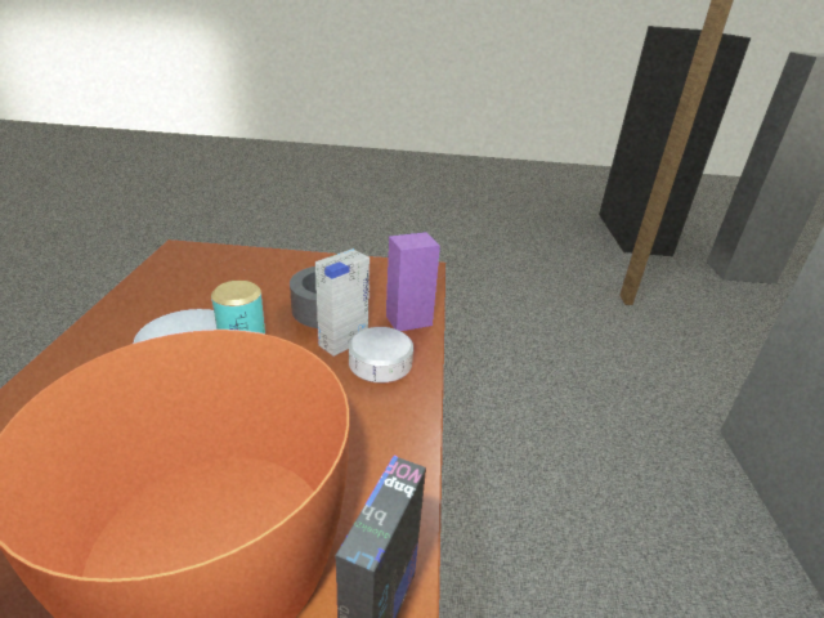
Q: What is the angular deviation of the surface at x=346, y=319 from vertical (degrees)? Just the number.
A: 0
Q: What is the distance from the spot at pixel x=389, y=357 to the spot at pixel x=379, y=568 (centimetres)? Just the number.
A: 35.3
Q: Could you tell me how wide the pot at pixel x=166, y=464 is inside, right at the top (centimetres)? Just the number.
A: 23.9
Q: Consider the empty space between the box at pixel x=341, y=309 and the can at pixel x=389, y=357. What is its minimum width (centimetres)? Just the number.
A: 1.2
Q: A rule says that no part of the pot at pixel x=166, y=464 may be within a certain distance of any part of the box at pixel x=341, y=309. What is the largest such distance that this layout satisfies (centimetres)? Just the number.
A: 17.6
